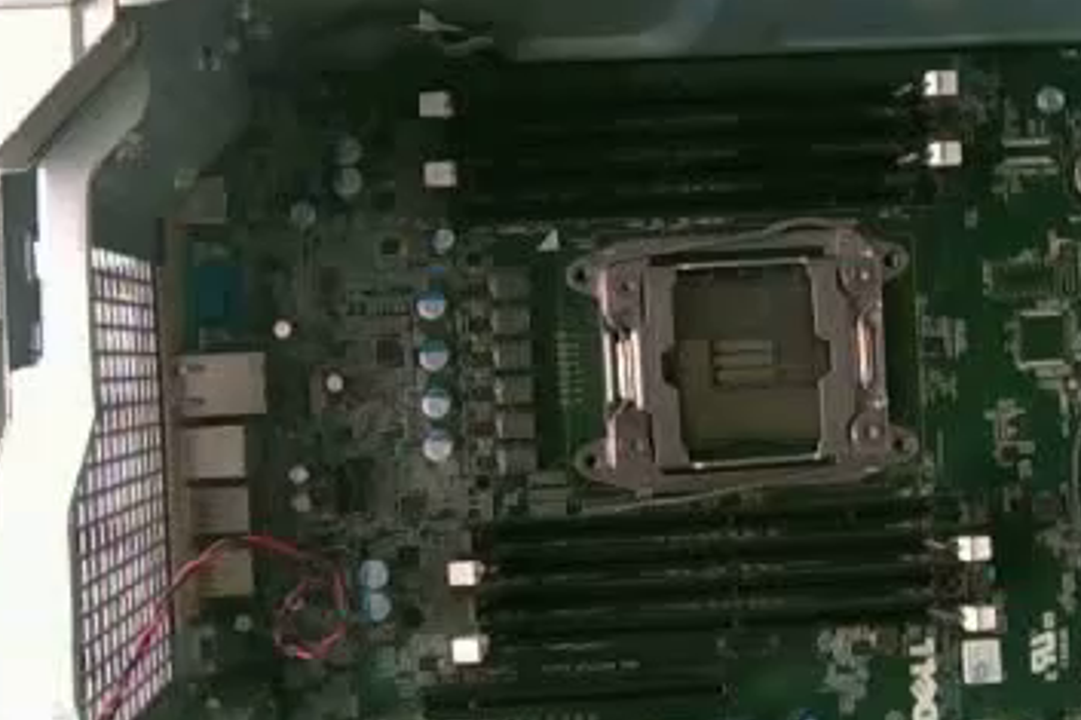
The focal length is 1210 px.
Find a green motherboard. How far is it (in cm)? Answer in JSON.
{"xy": [837, 623], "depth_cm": 36.0}
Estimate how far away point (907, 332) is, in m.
0.364
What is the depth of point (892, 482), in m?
0.362
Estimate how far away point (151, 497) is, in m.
0.310
